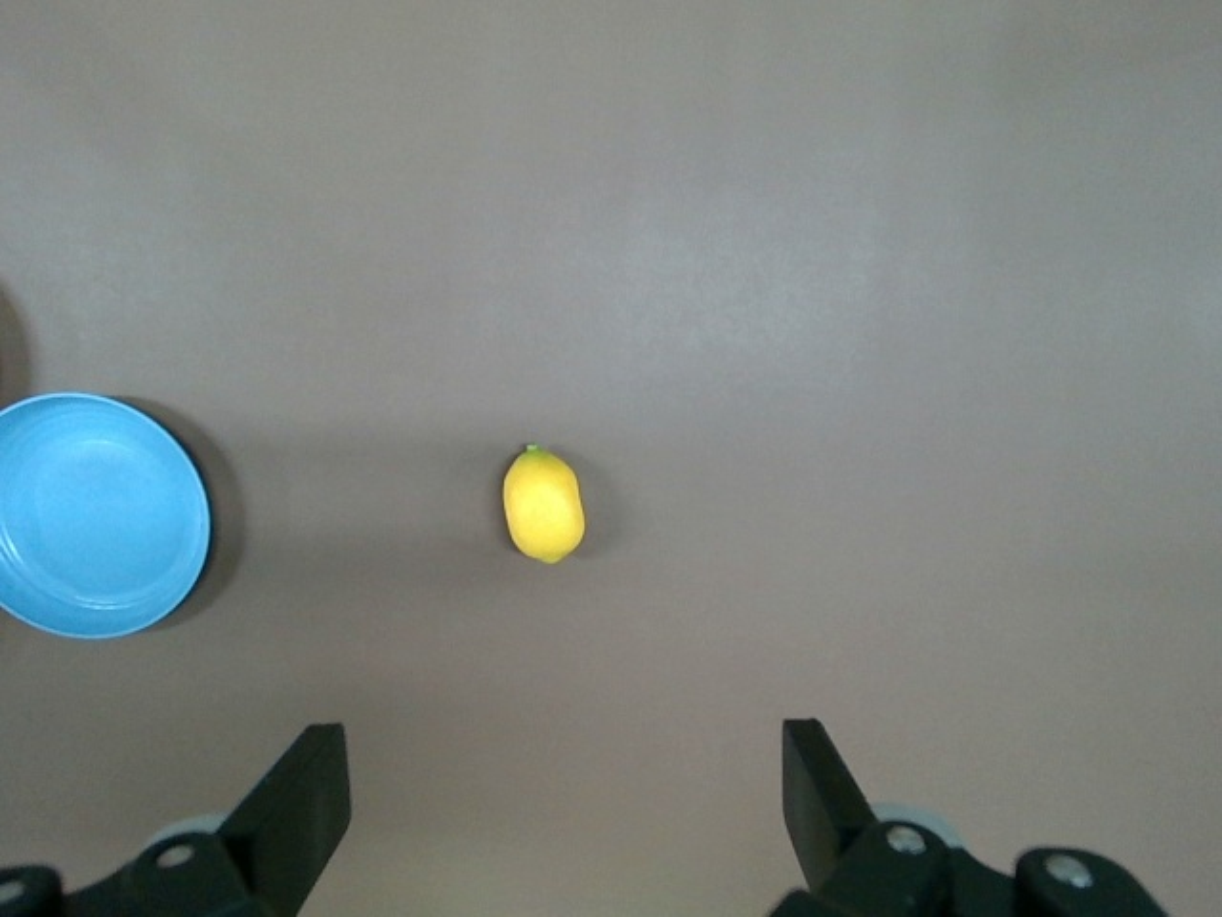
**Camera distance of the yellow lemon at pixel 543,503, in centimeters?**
I'd estimate 54.7 centimeters.

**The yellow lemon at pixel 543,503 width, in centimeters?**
About 6.0 centimeters, judging by the image.

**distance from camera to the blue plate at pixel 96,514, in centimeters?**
Somewhere near 58.6 centimeters.

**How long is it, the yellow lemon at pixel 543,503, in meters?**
About 0.091 meters.

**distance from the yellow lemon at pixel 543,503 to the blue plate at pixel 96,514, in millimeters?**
Straight line: 365 millimeters.

